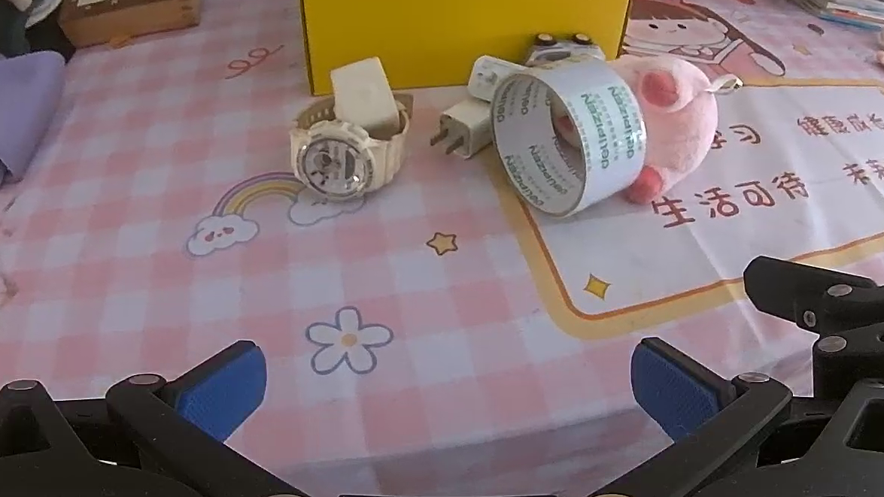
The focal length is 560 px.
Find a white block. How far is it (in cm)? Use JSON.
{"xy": [364, 96], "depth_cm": 31.1}
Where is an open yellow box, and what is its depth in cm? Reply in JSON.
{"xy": [464, 6], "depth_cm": 37.1}
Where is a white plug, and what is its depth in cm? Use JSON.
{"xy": [466, 131], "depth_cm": 34.1}
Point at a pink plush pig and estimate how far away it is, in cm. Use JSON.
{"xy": [671, 111], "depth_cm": 29.8}
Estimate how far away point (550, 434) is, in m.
0.23
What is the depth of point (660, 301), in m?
0.28
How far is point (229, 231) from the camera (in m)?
0.30
